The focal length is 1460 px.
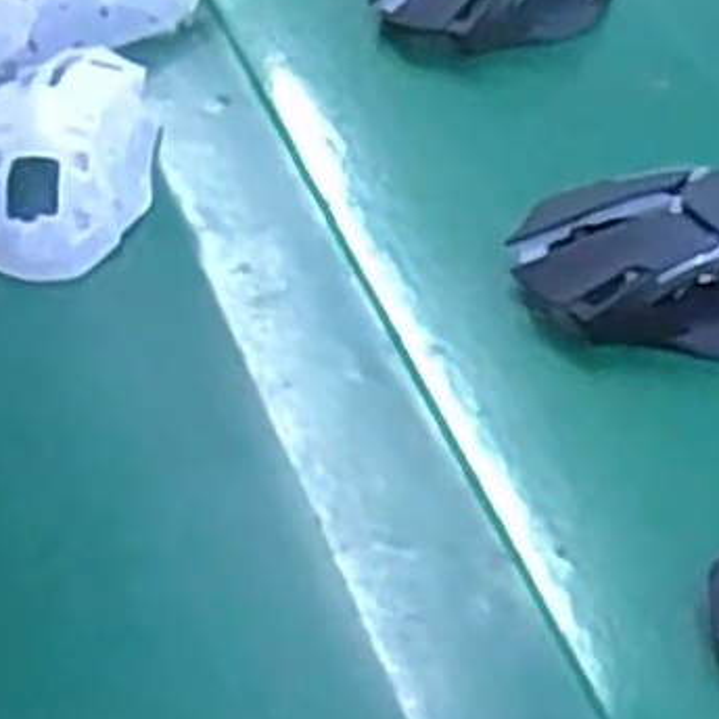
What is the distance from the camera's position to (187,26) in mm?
617

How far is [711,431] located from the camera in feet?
1.585

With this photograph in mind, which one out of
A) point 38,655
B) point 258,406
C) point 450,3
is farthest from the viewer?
point 450,3

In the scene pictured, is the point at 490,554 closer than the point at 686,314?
Yes

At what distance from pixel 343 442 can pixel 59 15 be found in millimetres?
242

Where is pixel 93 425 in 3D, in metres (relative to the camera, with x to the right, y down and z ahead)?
(-0.087, 0.022, 0.477)

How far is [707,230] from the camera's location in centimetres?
49.0

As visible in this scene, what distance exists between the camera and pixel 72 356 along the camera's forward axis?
50.4 centimetres

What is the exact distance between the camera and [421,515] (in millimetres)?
445

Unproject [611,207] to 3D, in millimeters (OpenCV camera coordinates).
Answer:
(87, -52, 506)

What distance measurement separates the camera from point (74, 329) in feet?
1.683

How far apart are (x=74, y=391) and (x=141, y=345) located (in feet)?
0.100

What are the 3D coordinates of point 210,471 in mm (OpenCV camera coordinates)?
(-47, 35, 459)

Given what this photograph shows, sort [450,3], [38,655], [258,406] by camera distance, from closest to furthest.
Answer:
1. [38,655]
2. [258,406]
3. [450,3]

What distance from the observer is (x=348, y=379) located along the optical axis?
484mm

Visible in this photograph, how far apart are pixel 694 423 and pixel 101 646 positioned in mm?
208

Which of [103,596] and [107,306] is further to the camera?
[107,306]

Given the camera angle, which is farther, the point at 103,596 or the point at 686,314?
the point at 686,314

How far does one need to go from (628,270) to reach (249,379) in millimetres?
132

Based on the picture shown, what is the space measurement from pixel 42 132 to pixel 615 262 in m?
0.209

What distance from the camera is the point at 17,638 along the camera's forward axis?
42.5cm

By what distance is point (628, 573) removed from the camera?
44.1 centimetres

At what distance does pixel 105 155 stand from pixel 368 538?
0.608 feet
